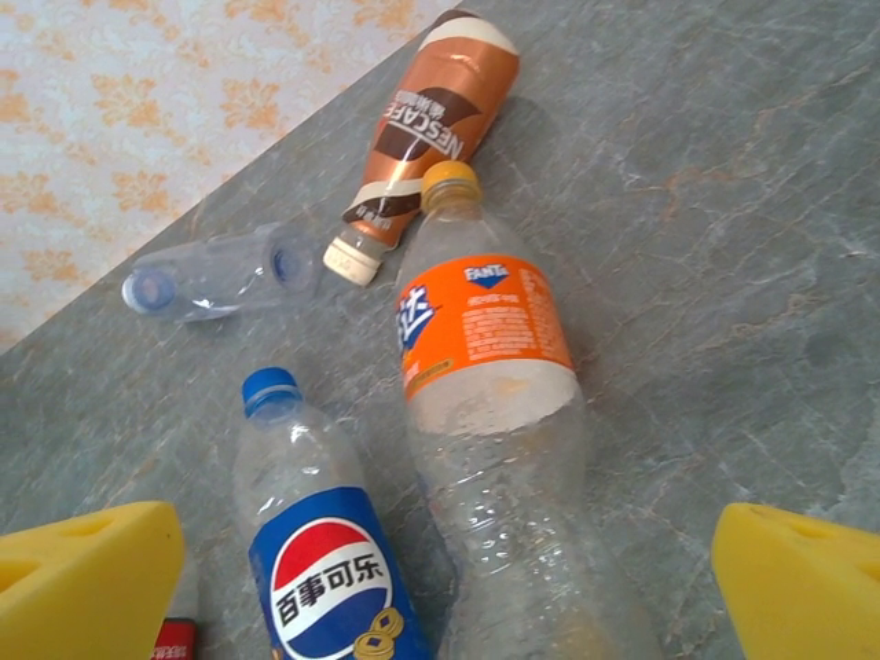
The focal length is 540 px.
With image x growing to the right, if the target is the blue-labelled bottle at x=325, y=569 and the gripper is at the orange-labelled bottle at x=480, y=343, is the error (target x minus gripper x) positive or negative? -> negative
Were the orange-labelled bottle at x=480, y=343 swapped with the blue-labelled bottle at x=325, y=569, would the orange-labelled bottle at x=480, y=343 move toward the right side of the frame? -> no
